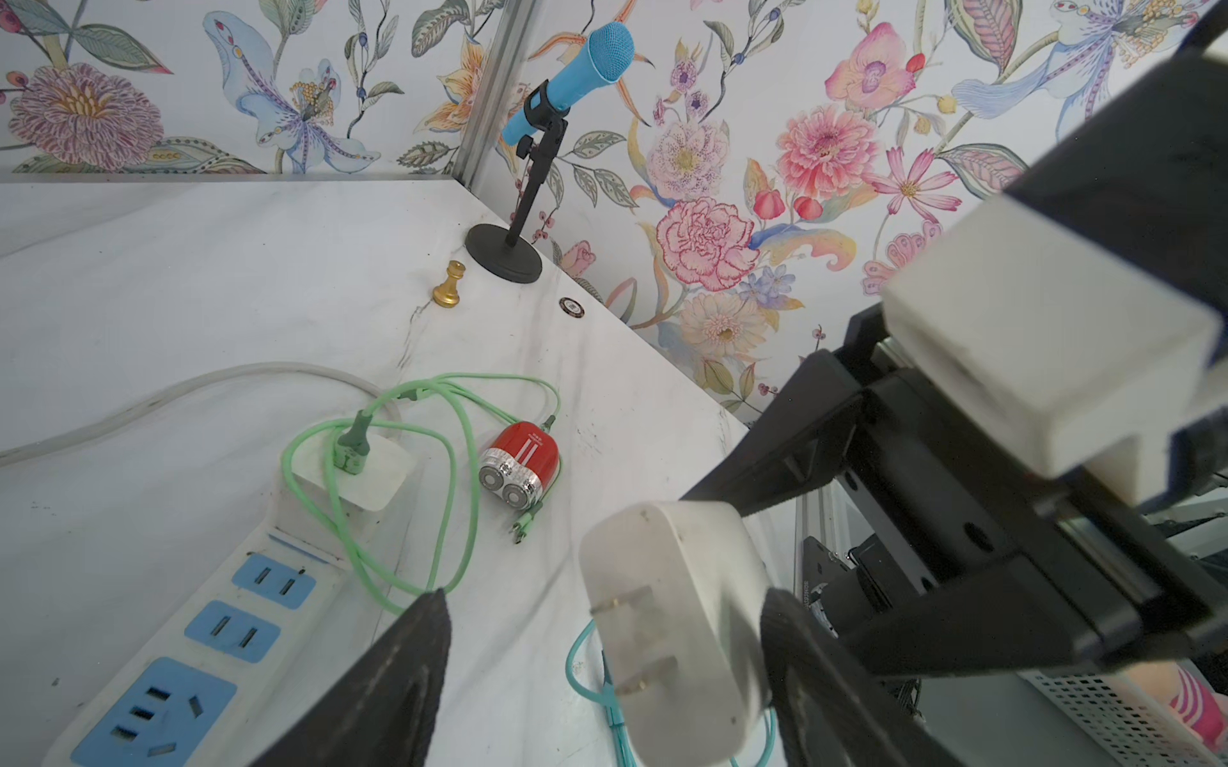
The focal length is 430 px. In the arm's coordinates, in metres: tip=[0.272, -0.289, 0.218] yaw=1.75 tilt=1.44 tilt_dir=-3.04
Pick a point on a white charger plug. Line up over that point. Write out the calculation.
White charger plug: pixel (697, 611)
Going straight down, the gripper lands at: (608, 617)
Gap right in the picture ≈ 0.005 m
Gap up in the picture ≈ -0.008 m
Picture right, in the arm's axes = (cos(yaw), sin(yaw)) = (cos(1.75), sin(1.75)) = (-0.178, 0.984)
Picture up, in the arm's axes = (-sin(yaw), cos(yaw)) = (-0.984, -0.178)
Move = gap right × picture right + gap up × picture up = 0.005 × (-0.178, 0.984) + (-0.008) × (-0.984, -0.178) = (0.007, 0.006) m
Goal = tip + move = (0.272, -0.289) + (0.007, 0.006) = (0.279, -0.283) m
Distance to move = √(0.007² + 0.006²) = 0.009 m
Lined up to begin with (within 0.02 m)? 0.009 < 0.02, so yes
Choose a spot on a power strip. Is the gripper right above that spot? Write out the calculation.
Power strip: pixel (168, 714)
Going straight down, the gripper lands at: (608, 617)
Gap right in the picture ≈ -0.099 m
Gap up in the picture ≈ 0.018 m (measured in the arm's xy plane; from this camera angle, the point appears below the landing spot)
Picture right, in the arm's axes = (cos(yaw), sin(yaw)) = (cos(1.75), sin(1.75)) = (-0.178, 0.984)
Picture up, in the arm's axes = (-sin(yaw), cos(yaw)) = (-0.984, -0.178)
Move = gap right × picture right + gap up × picture up = -0.099 × (-0.178, 0.984) + 0.018 × (-0.984, -0.178) = (0.000, -0.101) m
Goal = tip + move = (0.272, -0.289) + (0.000, -0.101) = (0.272, -0.390) m
Distance to move = √(0.000² + (-0.101)²) = 0.101 m
Lined up (within 0.02 m)? 0.101 ≥ 0.02, so no
